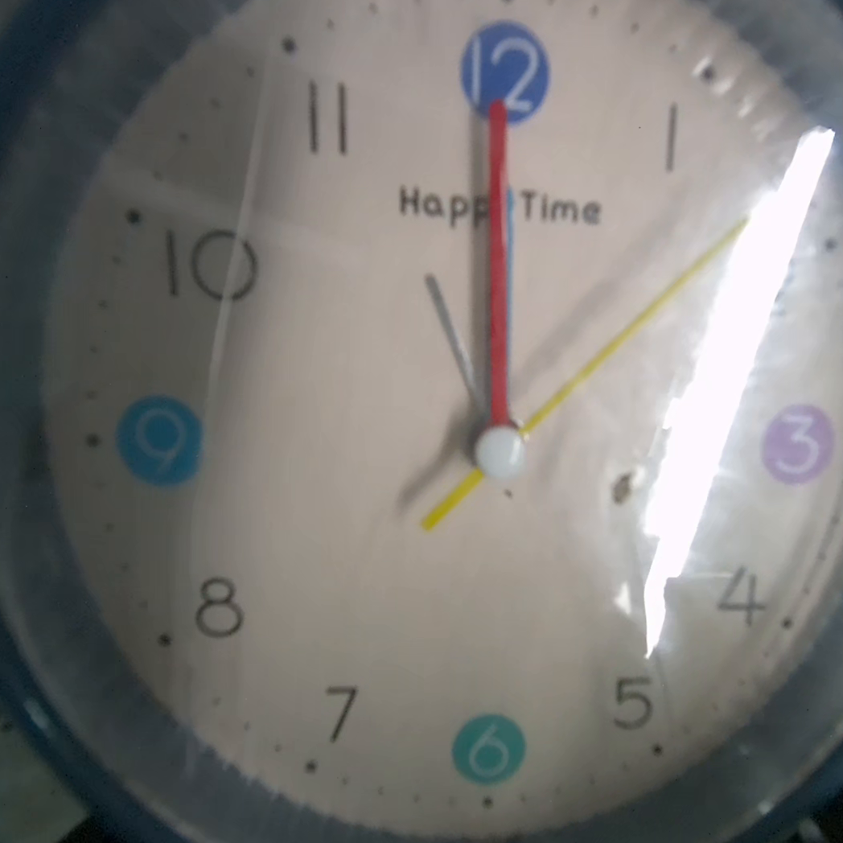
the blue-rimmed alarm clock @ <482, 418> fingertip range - 0.054 m
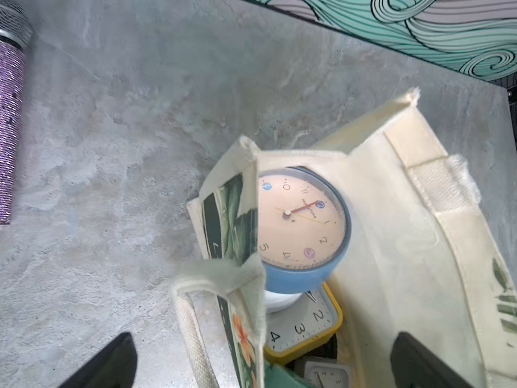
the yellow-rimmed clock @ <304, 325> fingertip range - 0.217 m
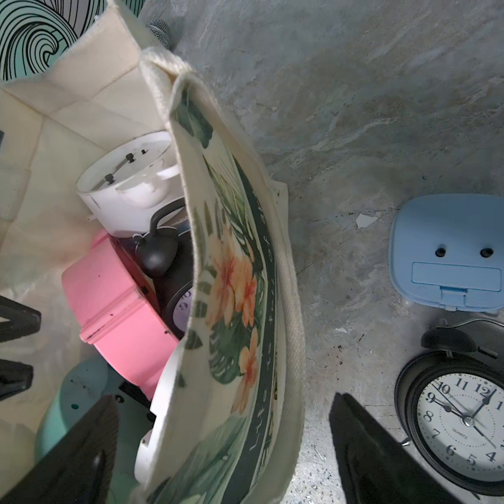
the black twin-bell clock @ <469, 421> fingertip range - 0.243 m
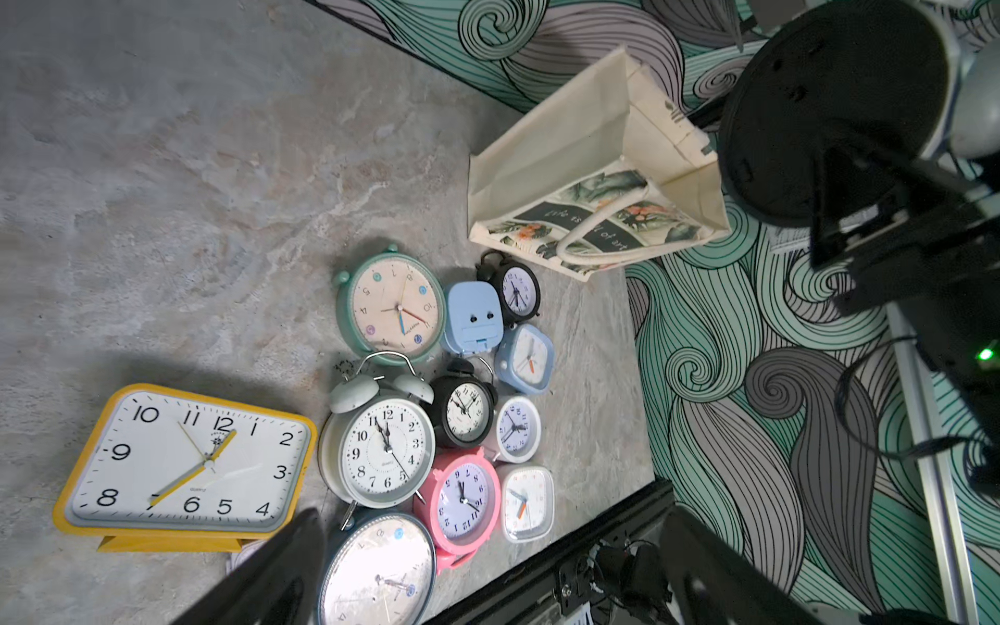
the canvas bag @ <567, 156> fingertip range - 0.396 m
